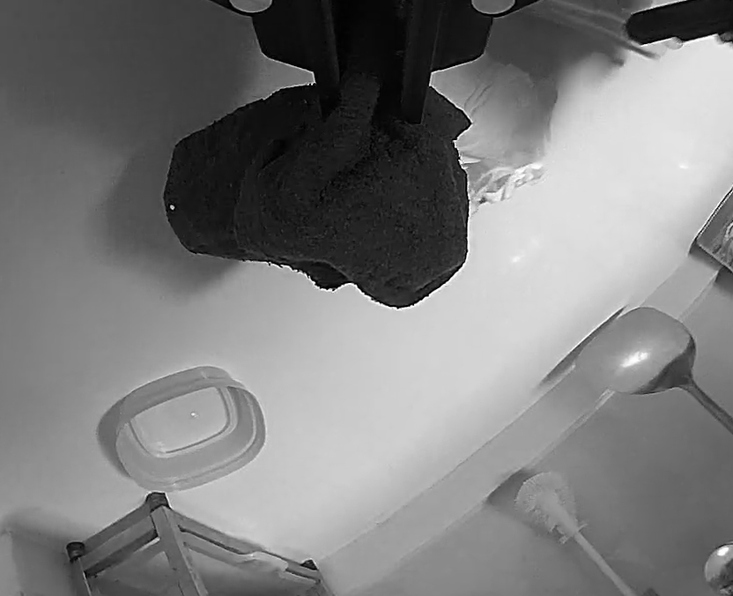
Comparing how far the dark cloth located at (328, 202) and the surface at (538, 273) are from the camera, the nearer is the dark cloth located at (328, 202).
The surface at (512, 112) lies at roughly 246mm from the camera.
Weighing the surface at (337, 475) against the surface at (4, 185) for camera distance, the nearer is the surface at (4, 185).
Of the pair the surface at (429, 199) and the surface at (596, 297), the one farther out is the surface at (596, 297).
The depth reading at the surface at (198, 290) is 216mm.
